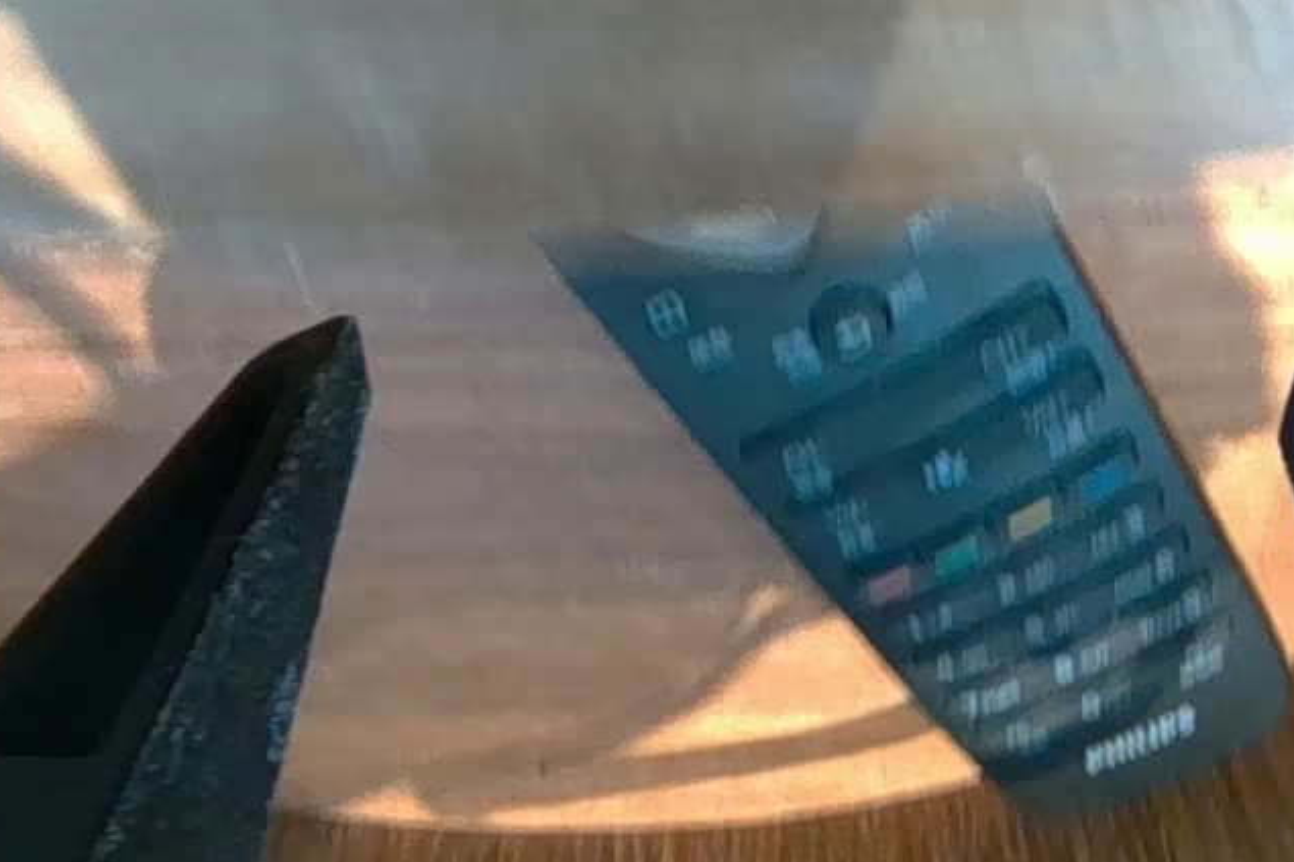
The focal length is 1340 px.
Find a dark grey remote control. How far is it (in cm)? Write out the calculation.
Position in the image: (891, 371)
Opposite edges: (807, 568), (1104, 320)
Apparent span = sqrt((1104 - 807)**2 + (568 - 320)**2) = 387 px
Physical span ~ 4.7 cm
Depth = focal length * physical span / apparent span = 1340 * 4.7 / 387 = 16.3 cm
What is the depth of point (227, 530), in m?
0.10
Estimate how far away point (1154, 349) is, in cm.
17.2
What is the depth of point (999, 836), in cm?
20.8
